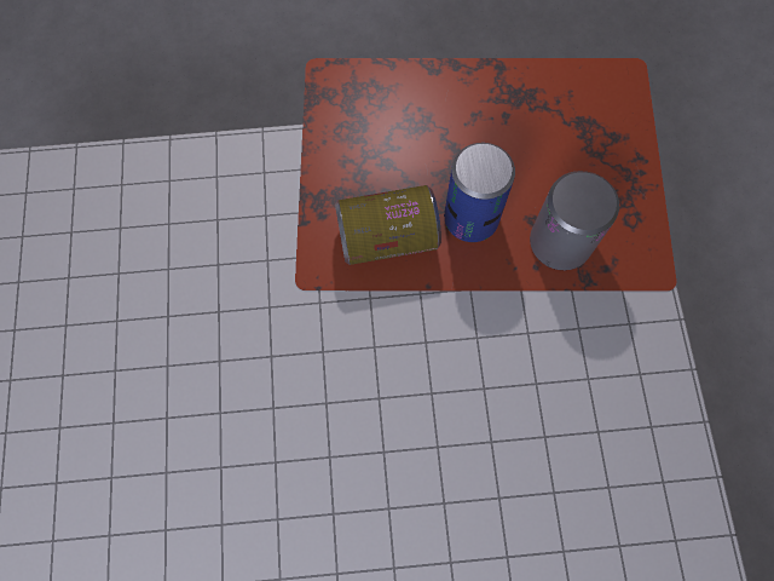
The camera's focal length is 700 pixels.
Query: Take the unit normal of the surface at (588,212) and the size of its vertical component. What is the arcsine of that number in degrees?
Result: ~90 degrees
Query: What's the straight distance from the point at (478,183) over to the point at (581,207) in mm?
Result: ~109 mm
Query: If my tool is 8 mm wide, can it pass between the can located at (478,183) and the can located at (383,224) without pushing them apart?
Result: Yes
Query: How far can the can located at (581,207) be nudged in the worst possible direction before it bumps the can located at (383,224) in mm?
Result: ~108 mm
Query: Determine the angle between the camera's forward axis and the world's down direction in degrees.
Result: ~19 degrees
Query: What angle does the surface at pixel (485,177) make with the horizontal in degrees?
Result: ~0 degrees
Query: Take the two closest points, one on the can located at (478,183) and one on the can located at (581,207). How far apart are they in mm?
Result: ~39 mm
